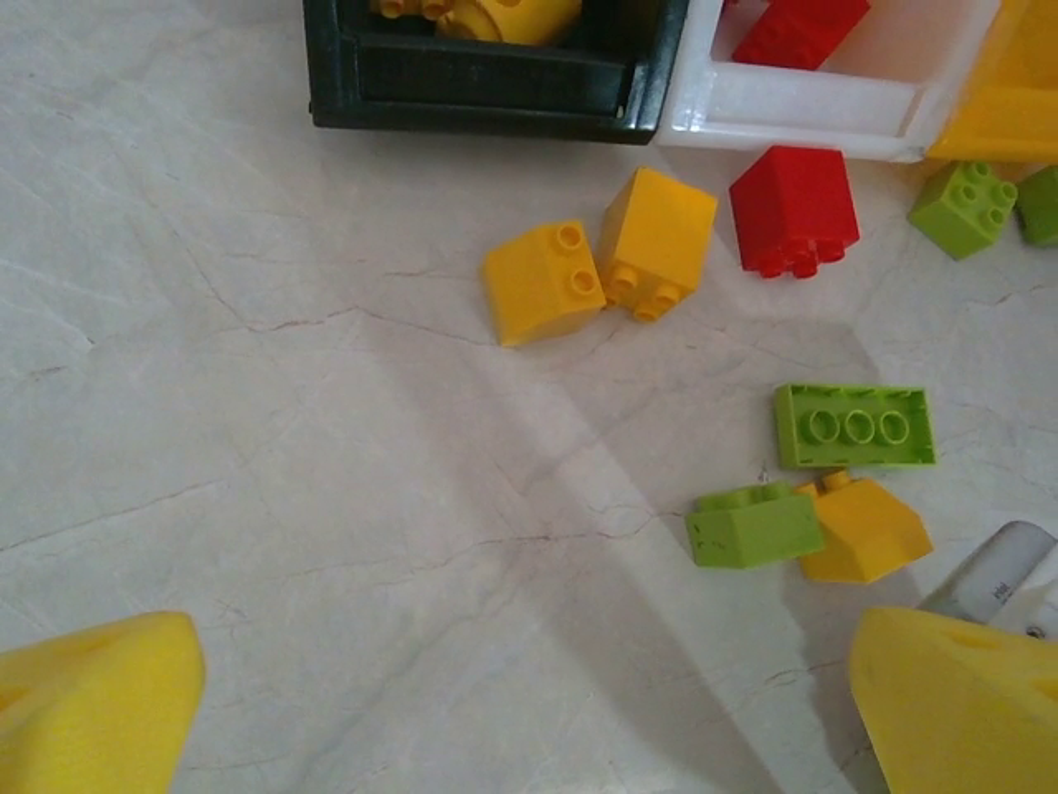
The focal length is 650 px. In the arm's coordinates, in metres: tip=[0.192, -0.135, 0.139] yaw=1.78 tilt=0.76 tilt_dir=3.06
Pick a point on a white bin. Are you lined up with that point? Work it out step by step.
White bin: pixel (880, 100)
Spot straight below the gripper: (420, 607)
Offset right in the image ≈ 0.165 m
Offset up in the image ≈ 0.186 m
Image right, in the arm's axes = (cos(yaw), sin(yaw)) = (cos(1.78), sin(1.78)) = (-0.208, 0.978)
Image up, in the arm's axes = (-sin(yaw), cos(yaw)) = (-0.978, -0.208)
Move = offset right × image right + offset up × image up = 0.165 × (-0.208, 0.978) + 0.186 × (-0.978, -0.208) = (-0.216, 0.123) m
Target = tip + move = (0.192, -0.135) + (-0.216, 0.123) = (-0.024, -0.012) m
Distance to move = √((-0.216)² + 0.123²) = 0.249 m
Lined up (within 0.02 m)? 0.249 ≥ 0.02, so no
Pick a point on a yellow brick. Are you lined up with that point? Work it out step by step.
Yellow brick: pixel (658, 219)
Spot straight below the gripper: (420, 607)
Offset right in the image ≈ 0.074 m
Offset up in the image ≈ 0.127 m
Image right, in the arm's axes = (cos(yaw), sin(yaw)) = (cos(1.78), sin(1.78)) = (-0.208, 0.978)
Image up, in the arm's axes = (-sin(yaw), cos(yaw)) = (-0.978, -0.208)
Move = offset right × image right + offset up × image up = 0.074 × (-0.208, 0.978) + 0.127 × (-0.978, -0.208) = (-0.140, 0.046) m
Target = tip + move = (0.192, -0.135) + (-0.140, 0.046) = (0.052, -0.089) m
Distance to move = √((-0.140)² + 0.046²) = 0.147 m
Lined up (within 0.02 m)? 0.147 ≥ 0.02, so no
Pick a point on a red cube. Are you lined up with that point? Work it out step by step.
Red cube: pixel (791, 202)
Spot straight below the gripper: (420, 607)
Offset right in the image ≈ 0.128 m
Offset up in the image ≈ 0.142 m
Image right, in the arm's axes = (cos(yaw), sin(yaw)) = (cos(1.78), sin(1.78)) = (-0.208, 0.978)
Image up, in the arm's axes = (-sin(yaw), cos(yaw)) = (-0.978, -0.208)
Move = offset right × image right + offset up × image up = 0.128 × (-0.208, 0.978) + 0.142 × (-0.978, -0.208) = (-0.165, 0.096) m
Target = tip + move = (0.192, -0.135) + (-0.165, 0.096) = (0.027, -0.039) m
Distance to move = √((-0.165)² + 0.096²) = 0.191 m
Lined up (within 0.02 m)? 0.191 ≥ 0.02, so no
